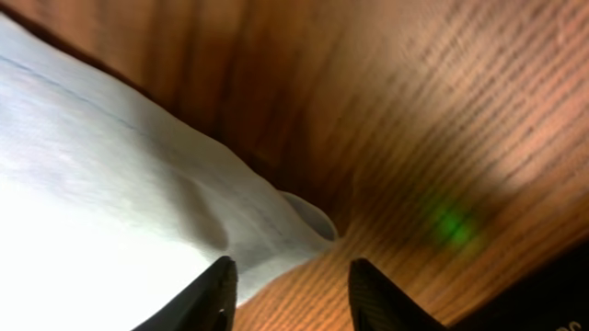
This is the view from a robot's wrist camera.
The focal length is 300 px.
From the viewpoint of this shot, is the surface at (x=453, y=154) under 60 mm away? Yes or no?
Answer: No.
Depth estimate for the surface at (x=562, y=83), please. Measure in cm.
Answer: 7.5 cm.
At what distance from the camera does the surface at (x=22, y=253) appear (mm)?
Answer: 103 mm.
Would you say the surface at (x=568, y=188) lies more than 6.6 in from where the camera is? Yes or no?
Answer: No.
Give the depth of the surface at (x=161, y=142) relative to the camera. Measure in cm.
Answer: 8.0 cm.
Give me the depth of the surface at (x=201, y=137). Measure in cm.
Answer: 7.9 cm.
